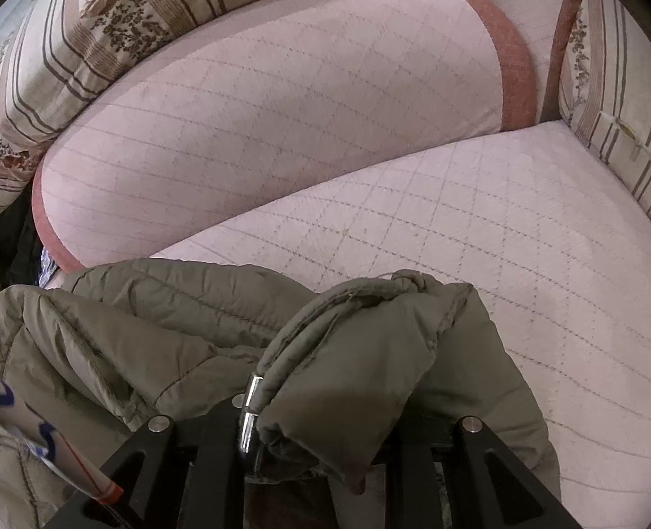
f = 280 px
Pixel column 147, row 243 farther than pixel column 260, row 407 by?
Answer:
230 mm.
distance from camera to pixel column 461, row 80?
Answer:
233 mm.
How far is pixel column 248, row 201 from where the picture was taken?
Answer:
302 mm.
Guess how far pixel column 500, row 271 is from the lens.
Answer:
185 mm.
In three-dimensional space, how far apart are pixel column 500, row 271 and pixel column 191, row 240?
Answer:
326 mm.
